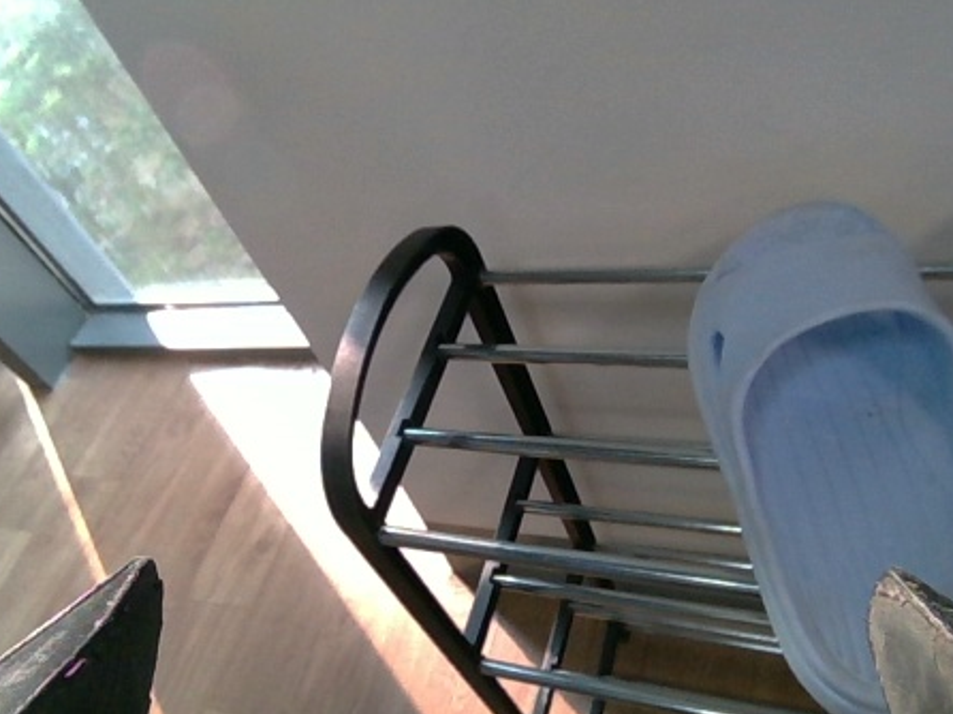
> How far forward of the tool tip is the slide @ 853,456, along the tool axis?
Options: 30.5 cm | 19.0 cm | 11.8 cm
19.0 cm
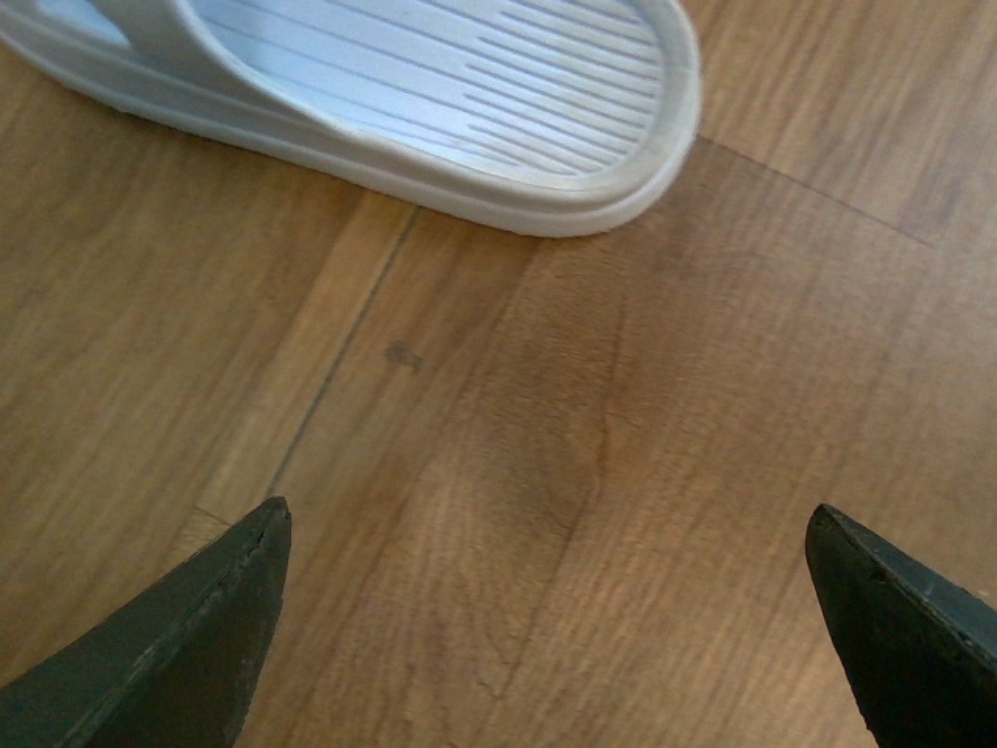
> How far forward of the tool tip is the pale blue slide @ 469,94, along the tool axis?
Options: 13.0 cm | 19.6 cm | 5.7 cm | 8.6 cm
13.0 cm
